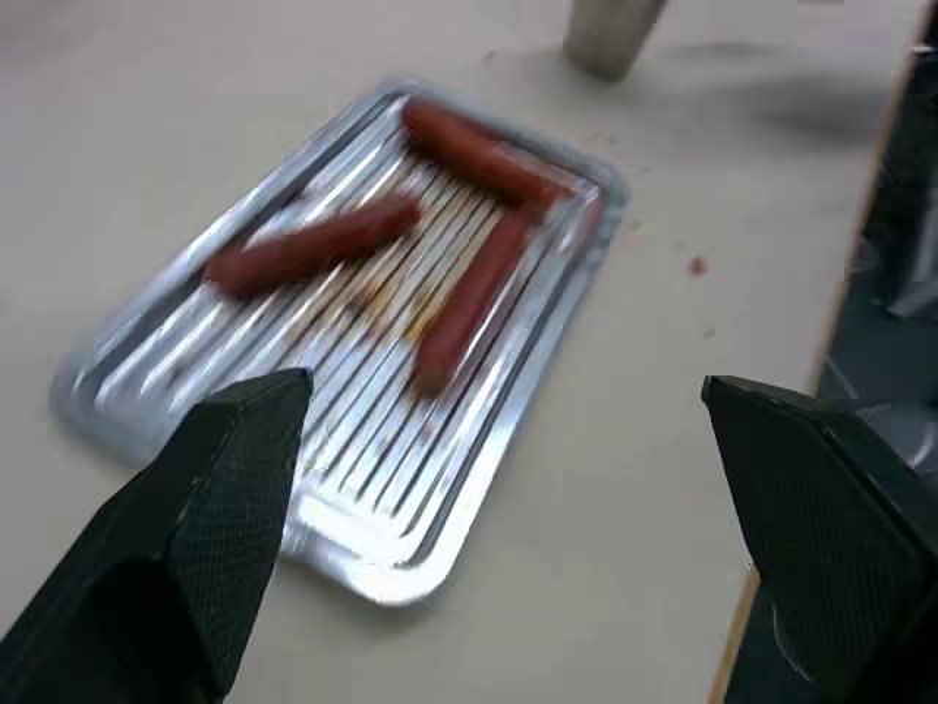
### Which way should the camera pan to push the sausage out of the frame as quickly as possible: left or right?
A. right
B. left
A

### If the image is split into two equal columns numbered 0 and 1 from the right, which holds the sausage, column 1 or column 0?
A. column 0
B. column 1
B

